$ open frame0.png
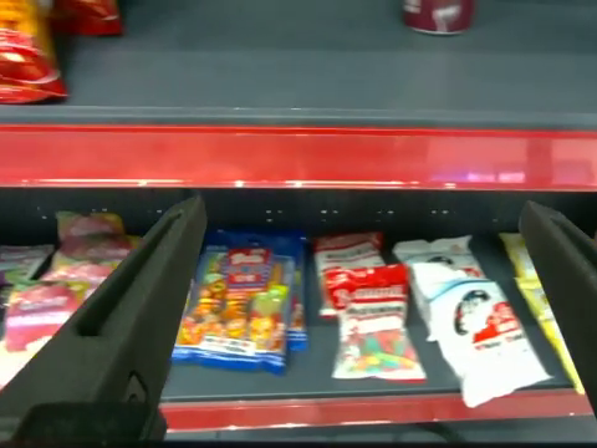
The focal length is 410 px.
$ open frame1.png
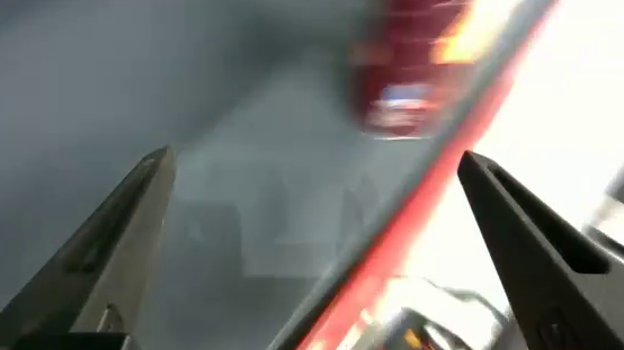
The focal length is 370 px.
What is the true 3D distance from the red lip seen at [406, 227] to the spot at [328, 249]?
Roughly 5.1 cm.
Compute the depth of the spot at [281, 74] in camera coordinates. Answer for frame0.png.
Roughly 31.3 cm.
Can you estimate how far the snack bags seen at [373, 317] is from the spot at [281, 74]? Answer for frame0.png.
Roughly 36.9 cm.
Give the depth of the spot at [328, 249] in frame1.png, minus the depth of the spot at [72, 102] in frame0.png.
-8.2 cm.
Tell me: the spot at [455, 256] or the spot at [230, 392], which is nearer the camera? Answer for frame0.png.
The spot at [230, 392].
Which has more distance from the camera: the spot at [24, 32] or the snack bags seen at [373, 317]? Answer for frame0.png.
The snack bags seen at [373, 317].
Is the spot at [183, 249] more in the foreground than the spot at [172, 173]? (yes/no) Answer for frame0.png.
Yes.
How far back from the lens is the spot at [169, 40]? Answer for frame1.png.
Roughly 27.3 cm.
